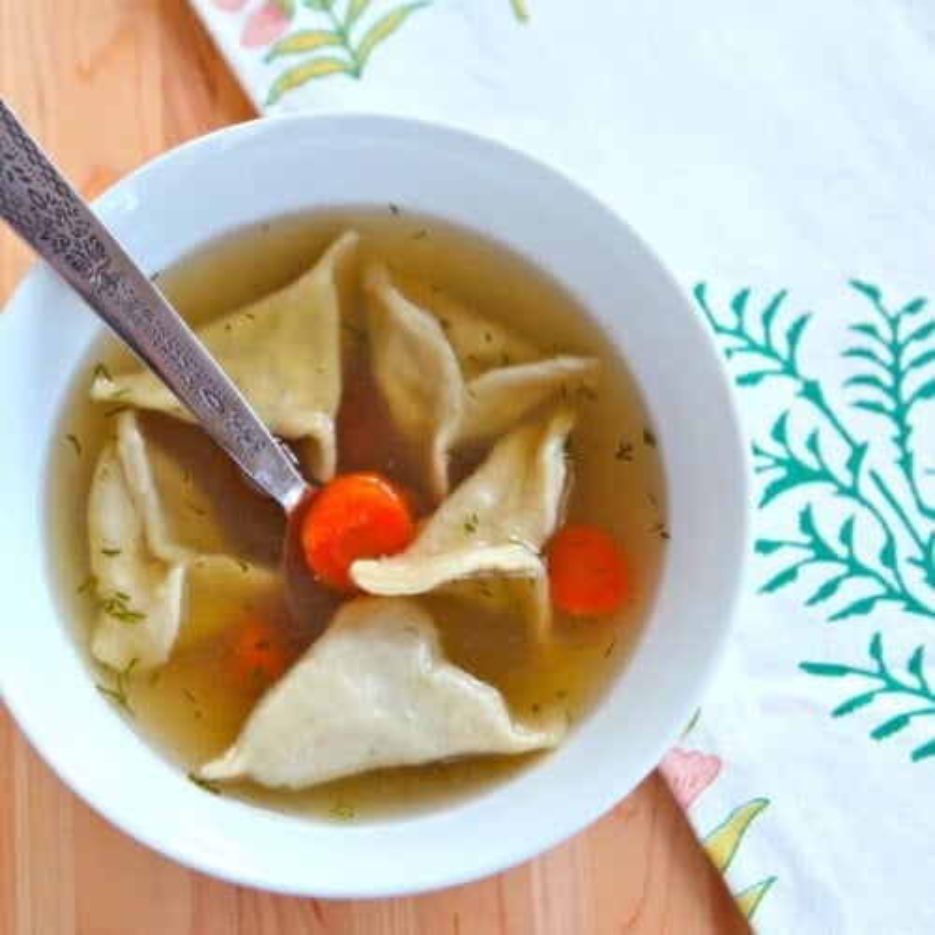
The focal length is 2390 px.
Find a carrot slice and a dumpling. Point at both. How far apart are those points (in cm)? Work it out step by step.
Carrot slice: at (354, 526), depth: about 51.4 cm
Dumpling: at (373, 707), depth: about 50.2 cm
Difference across the image: about 3.8 cm
Depth difference = 51.4 - 50.2 = 1.2 cm
Total distance = sqrt(difference across the image^2 + depth difference^2) = sqrt(3.8^2 + 1.2^2) = 4.0 cm
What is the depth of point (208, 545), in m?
0.52
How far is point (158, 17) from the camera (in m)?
0.53
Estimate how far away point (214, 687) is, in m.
0.51
